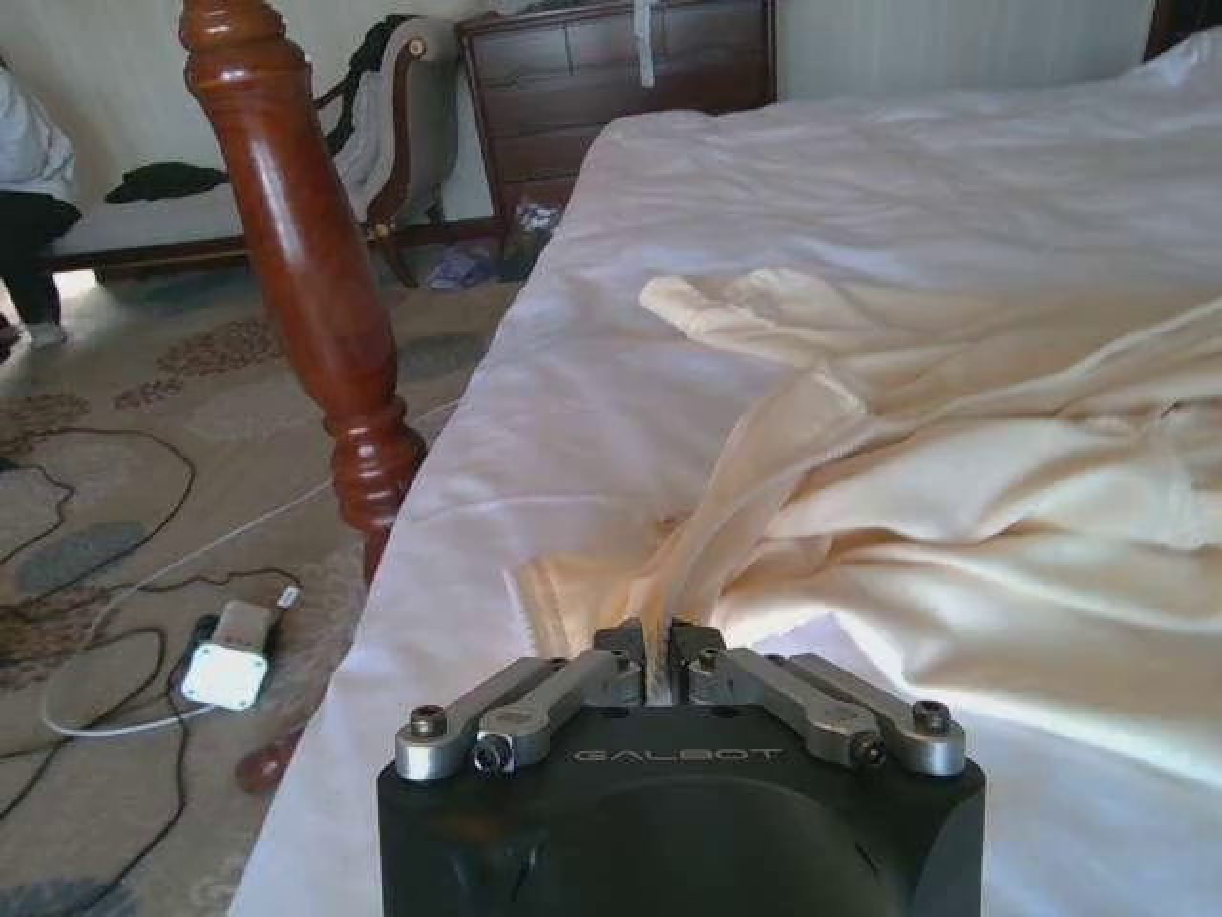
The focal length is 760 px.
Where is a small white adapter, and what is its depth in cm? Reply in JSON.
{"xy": [226, 669], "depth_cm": 109.8}
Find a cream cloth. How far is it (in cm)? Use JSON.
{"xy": [982, 482], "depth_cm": 27.0}
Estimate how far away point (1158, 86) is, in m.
1.35
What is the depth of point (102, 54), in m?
3.26
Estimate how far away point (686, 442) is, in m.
0.39
